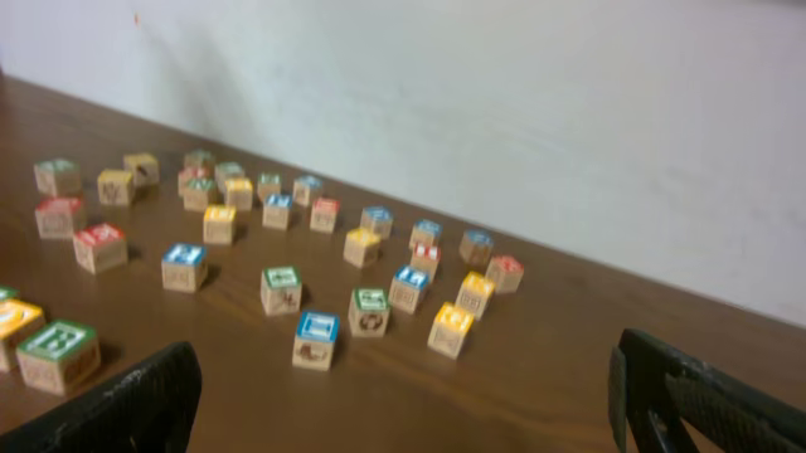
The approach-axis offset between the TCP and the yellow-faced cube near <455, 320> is 22.7 cm.
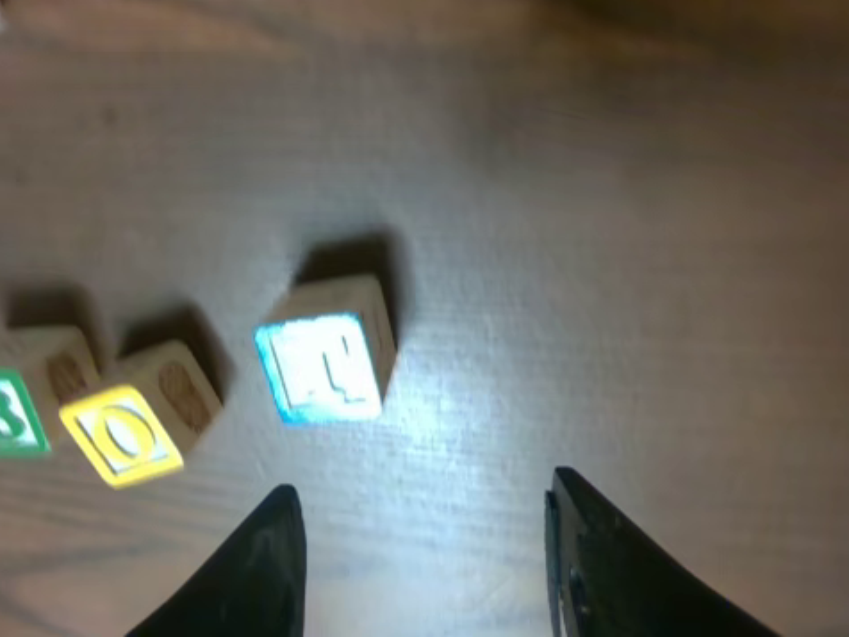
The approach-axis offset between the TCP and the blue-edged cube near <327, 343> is 6.4 cm.
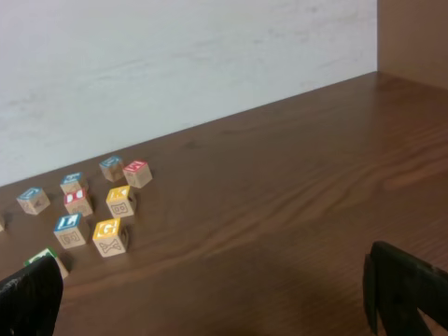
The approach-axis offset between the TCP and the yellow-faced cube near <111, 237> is 21.0 cm.
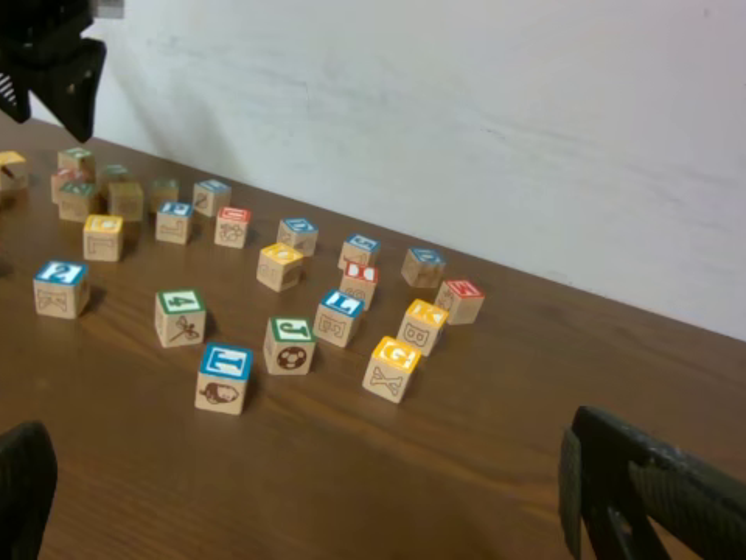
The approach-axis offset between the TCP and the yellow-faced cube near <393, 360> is 23.0 cm.
